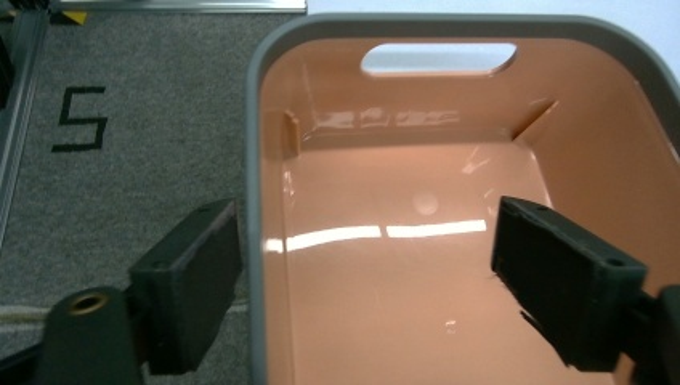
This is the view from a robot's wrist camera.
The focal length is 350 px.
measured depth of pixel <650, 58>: 164 millimeters.
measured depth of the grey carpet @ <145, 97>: 969 millimeters.
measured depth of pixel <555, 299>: 76 millimeters.
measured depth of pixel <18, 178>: 852 millimeters.
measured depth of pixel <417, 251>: 214 millimeters.
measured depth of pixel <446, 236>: 219 millimeters.
